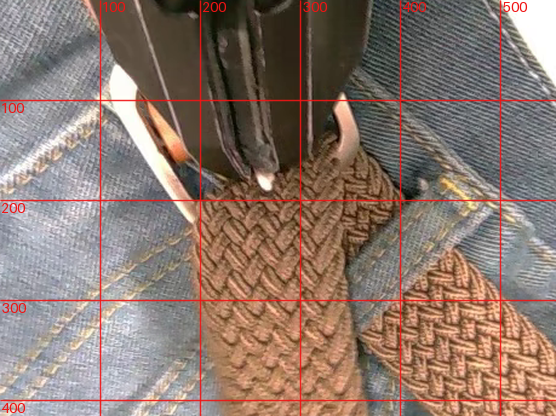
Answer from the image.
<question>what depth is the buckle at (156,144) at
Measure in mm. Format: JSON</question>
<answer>{"estimate_mm": 90}</answer>
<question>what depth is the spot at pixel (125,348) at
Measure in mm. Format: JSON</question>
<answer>{"estimate_mm": 115}</answer>
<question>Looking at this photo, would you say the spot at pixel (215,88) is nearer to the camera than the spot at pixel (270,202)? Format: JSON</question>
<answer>{"estimate": true}</answer>
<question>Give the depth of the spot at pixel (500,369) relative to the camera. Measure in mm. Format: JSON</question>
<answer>{"estimate_mm": 99}</answer>
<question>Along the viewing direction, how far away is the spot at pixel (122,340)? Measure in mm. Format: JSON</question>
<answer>{"estimate_mm": 114}</answer>
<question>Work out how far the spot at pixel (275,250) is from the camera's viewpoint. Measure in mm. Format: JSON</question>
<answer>{"estimate_mm": 85}</answer>
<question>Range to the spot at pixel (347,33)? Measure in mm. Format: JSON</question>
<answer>{"estimate_mm": 59}</answer>
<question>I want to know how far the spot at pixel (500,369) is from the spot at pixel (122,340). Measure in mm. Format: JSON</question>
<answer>{"estimate_mm": 85}</answer>
